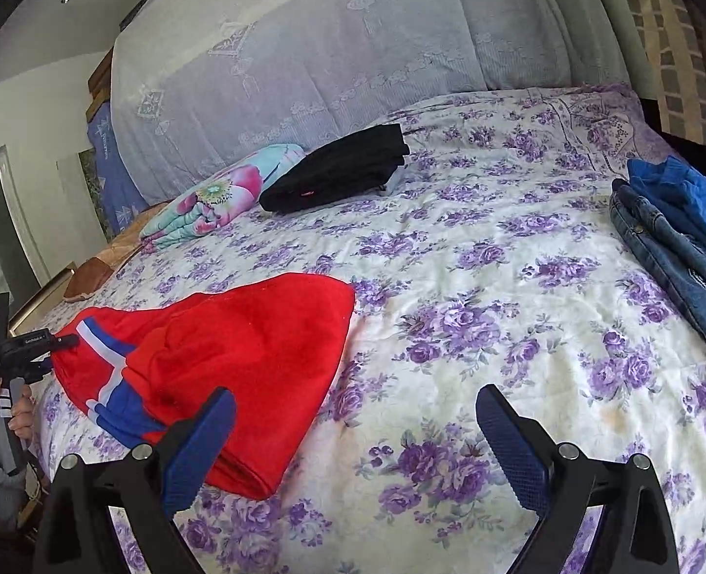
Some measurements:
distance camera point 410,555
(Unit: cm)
7.6 cm.

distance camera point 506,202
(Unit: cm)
33.8 cm.

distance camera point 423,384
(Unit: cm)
15.2 cm.

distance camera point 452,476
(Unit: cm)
10.0 cm.

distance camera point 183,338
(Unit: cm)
19.1 cm.

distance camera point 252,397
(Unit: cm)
14.7 cm.

